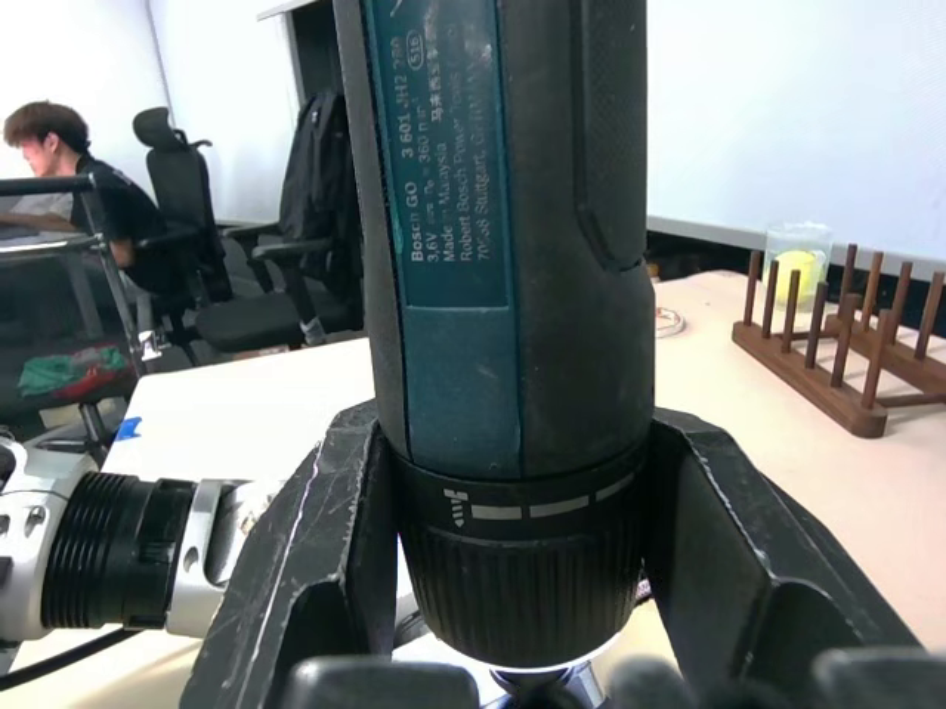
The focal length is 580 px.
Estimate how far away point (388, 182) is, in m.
0.064
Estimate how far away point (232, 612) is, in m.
0.057
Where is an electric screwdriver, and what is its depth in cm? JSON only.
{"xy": [497, 111], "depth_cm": 5.9}
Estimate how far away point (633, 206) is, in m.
0.067
